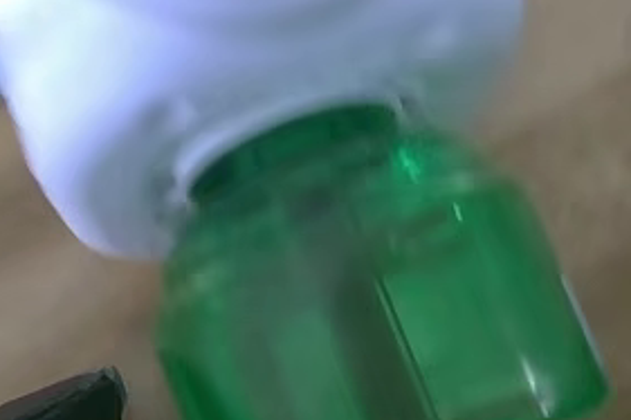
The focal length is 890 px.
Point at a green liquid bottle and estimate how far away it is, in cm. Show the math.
Pixel: (412, 322)
Endpoints: (168, 377), (543, 231)
Size in the image = √((543 - 168)² + (377 - 231)²) = 402 px
Physical size ≈ 4.1 cm
Distance = focal length × physical size / size in the image = 890 × 4.1 / 402 = 9.1 cm
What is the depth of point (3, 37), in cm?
7.9
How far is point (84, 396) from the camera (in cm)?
10.4
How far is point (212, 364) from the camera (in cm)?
8.8
